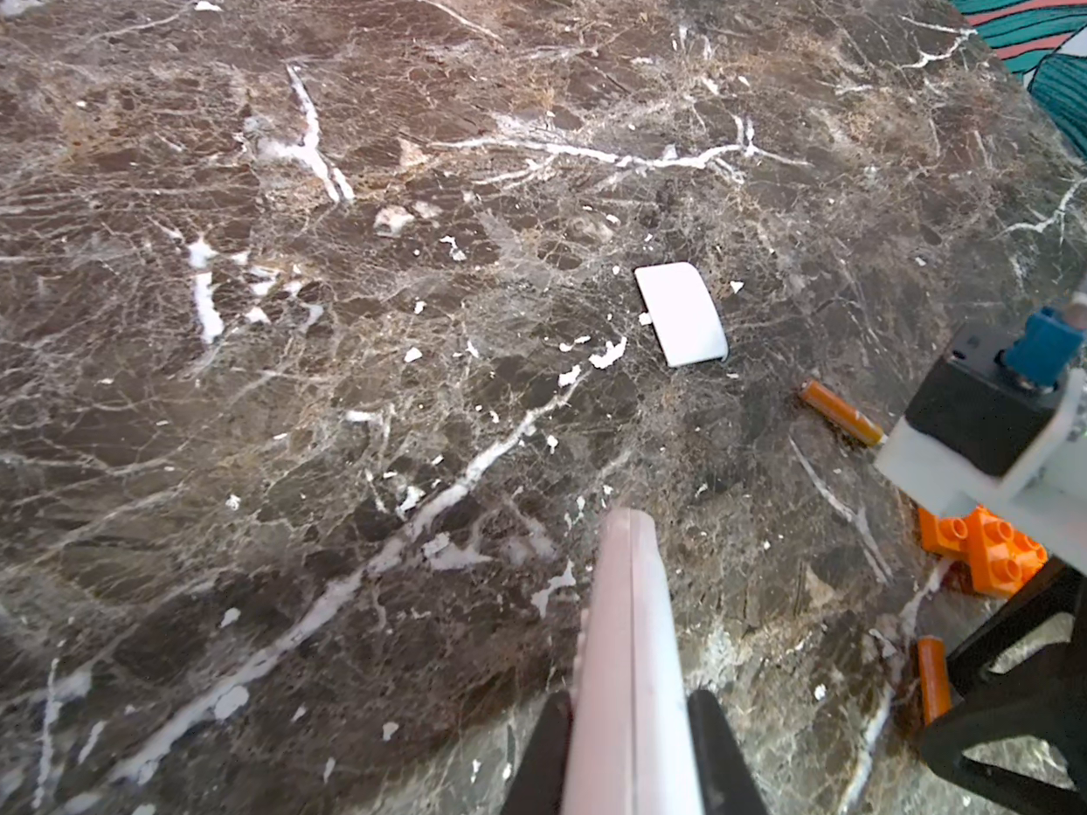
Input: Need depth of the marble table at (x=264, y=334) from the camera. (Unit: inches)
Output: 8.0 inches or so.
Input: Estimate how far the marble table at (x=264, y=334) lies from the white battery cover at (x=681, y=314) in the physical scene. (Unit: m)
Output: It's about 0.164 meters.
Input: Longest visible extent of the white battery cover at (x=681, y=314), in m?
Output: It's 0.048 meters long.
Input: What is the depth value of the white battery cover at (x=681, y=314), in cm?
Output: The white battery cover at (x=681, y=314) sits about 27.0 centimeters away.
